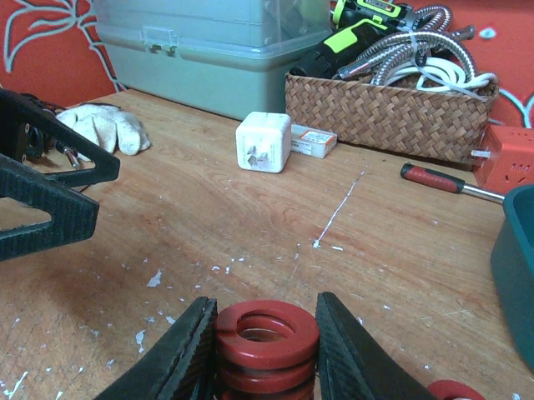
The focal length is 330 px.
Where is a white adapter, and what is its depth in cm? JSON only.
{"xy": [264, 132], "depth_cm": 37.0}
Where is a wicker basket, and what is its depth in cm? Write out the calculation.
Position in the image: (399, 118)
Edge pixels: (286, 104), (486, 124)
Size in pixels = √((486 - 286)² + (124 - 104)²) = 201 px
Actual size ≈ 25.0 cm
Depth = focal length × actual size / size in pixels = 330 × 25.0 / 201 = 41.0 cm
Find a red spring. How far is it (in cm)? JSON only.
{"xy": [262, 327], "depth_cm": 9.7}
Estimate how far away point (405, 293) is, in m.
0.251
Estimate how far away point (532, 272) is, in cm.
18.5
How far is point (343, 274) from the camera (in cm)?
26.7
